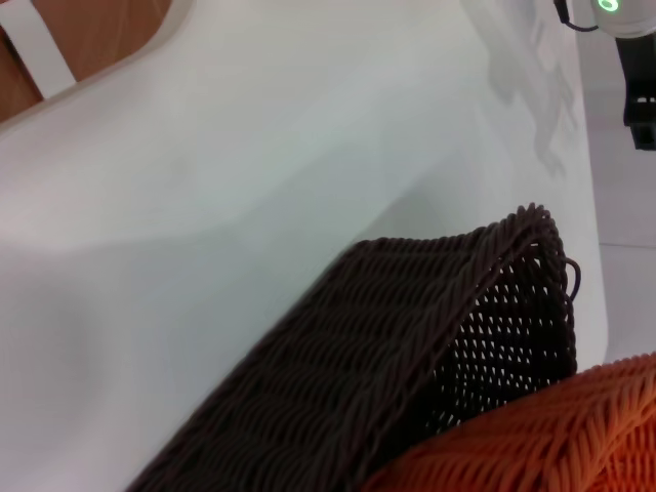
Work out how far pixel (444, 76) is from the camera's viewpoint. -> It's 0.415m away.
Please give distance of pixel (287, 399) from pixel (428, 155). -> ~0.212m
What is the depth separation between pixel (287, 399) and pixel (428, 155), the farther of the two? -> By about 0.151m.
